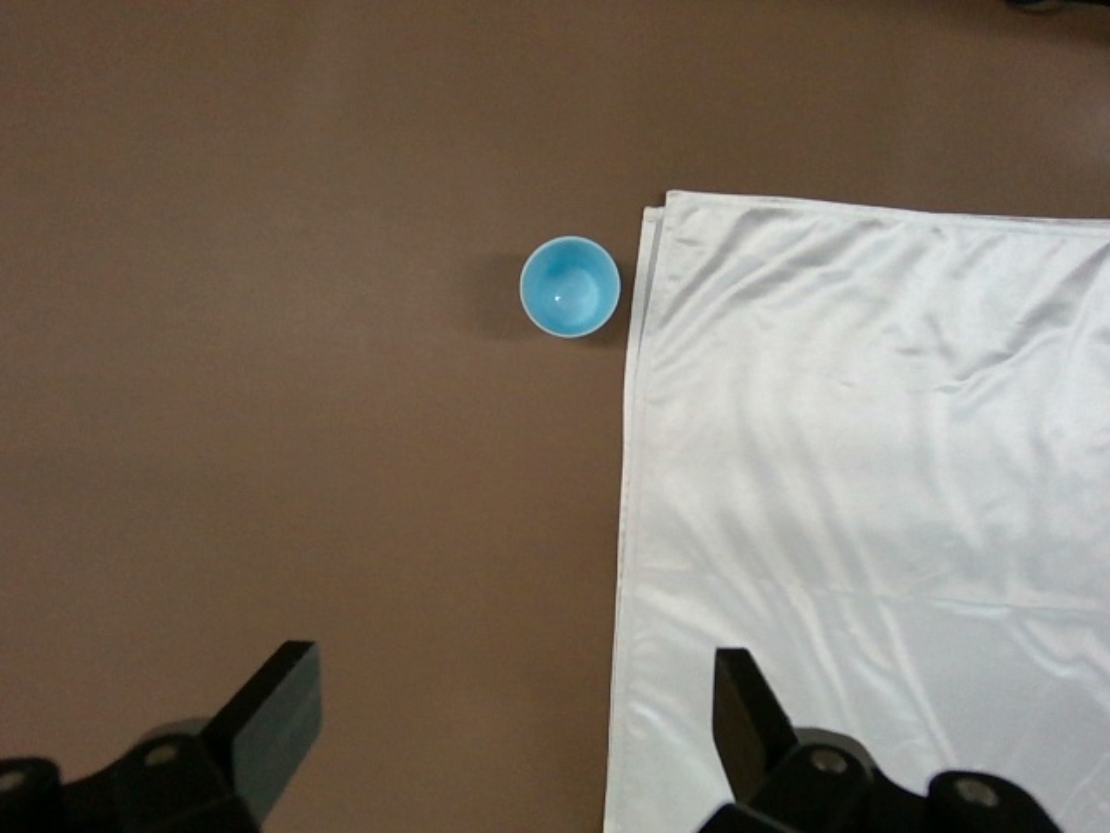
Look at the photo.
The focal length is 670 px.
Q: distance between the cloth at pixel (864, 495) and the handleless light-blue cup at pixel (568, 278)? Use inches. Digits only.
13.1
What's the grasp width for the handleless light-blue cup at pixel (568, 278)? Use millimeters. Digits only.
83
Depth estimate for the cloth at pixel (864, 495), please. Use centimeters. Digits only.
60.9
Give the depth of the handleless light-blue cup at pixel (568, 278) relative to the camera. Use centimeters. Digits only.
58.6
